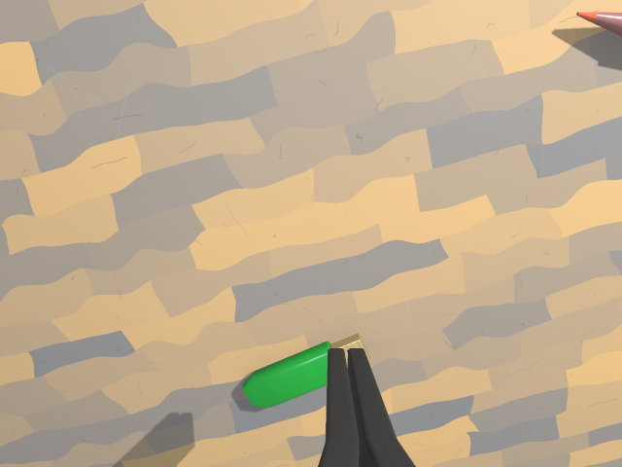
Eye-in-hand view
The camera is separated from the plug at <294, 374> by 157mm.
The depth of point <603, 329> is 165mm.
Seen from the camera, point <570, 355> lies at a depth of 168mm.
In this image, the depth of point <291, 440> is roughly 176mm.
The depth of point <475, 32> is 126mm.
